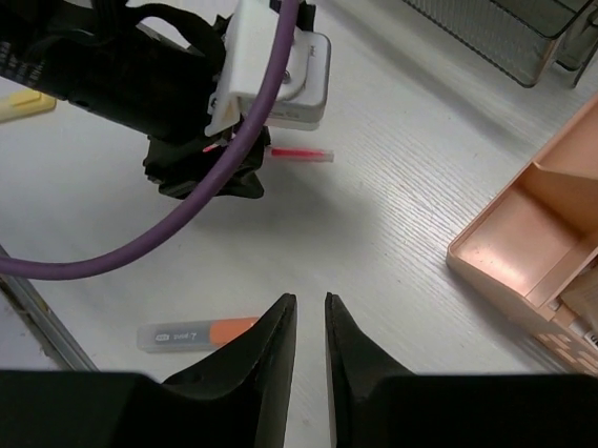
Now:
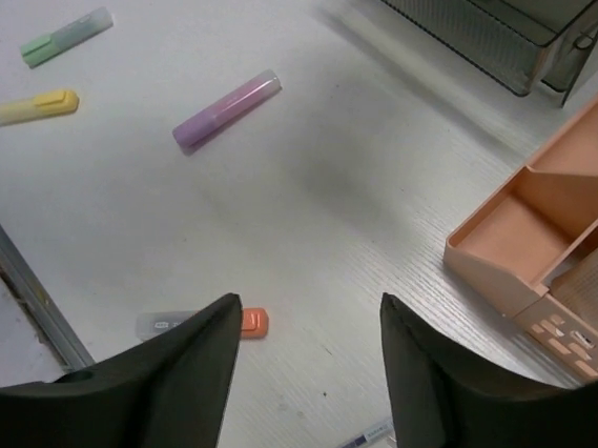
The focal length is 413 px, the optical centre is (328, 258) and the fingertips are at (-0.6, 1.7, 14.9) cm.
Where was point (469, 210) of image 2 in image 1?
[472, 209]
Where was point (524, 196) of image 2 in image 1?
[532, 190]
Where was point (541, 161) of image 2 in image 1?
[550, 156]
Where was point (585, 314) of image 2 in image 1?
[596, 322]
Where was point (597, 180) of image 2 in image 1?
out of view
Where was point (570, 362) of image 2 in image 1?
[578, 369]
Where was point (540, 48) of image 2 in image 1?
[549, 40]
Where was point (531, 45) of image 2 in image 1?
[539, 37]
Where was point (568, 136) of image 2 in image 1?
[580, 126]
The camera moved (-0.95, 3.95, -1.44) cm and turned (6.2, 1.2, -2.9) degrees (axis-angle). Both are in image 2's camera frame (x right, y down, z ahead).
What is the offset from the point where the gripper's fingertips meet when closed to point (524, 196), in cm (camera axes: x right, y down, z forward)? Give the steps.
In image 1: (532, 190)
Lens distortion: small
With the camera's turn undone = (532, 190) rotated by (-6.2, -1.2, 2.9) degrees = (521, 246)
Shift in y = 246 − 196 = 50 px
Pixels from centre = 246 − 258 = -12 px
Depth = (focal length × move down − pixels from centre × move ahead) ÷ shift = (413 × 3.95 − (-12) × (-1.44)) ÷ 50 = (1631.35 − 17.28) ÷ 50 = 1614.07 ÷ 50 = 32.3 cm
Right of the camera ≈ 15.5 cm
Down from the camera ≈ -4.9 cm
From the fingertips = (right, down, depth) − fingertips = (15.5, -4.9, 32.3) − (-0.6, 1.7, 14.9) = (16.1, -6.6, 17.4) cm
Between the fingers? no
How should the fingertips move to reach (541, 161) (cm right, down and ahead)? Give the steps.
In image 1: (550, 156)
Lens distortion: small
With the camera's turn undone = (550, 156) rotated by (-6.2, -1.2, 2.9) degrees = (539, 214)
Shift in y = 214 − 161 = 53 px
Pixels from centre = 214 − 258 = -44 px
Depth = (focal length × move down − pixels from centre × move ahead) ÷ shift = (413 × 3.95 − (-44) × (-1.44)) ÷ 53 = (1631.35 − 63.36) ÷ 53 = 1567.99 ÷ 53 = 29.6 cm
Right of the camera ≈ 15.5 cm
Down from the camera ≈ -7.0 cm
From the fingertips = (right, down, depth) − fingertips = (15.5, -7.0, 29.6) − (-0.6, 1.7, 14.9) = (16.1, -8.7, 14.7) cm
Between the fingers? no
